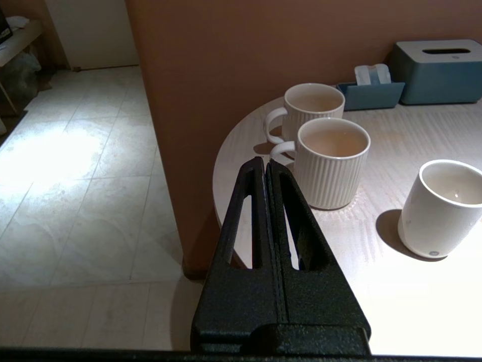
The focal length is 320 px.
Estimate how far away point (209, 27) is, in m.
0.63
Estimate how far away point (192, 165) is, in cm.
87.0
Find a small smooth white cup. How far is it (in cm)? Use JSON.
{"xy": [446, 208], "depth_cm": 32.9}
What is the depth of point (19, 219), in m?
1.37
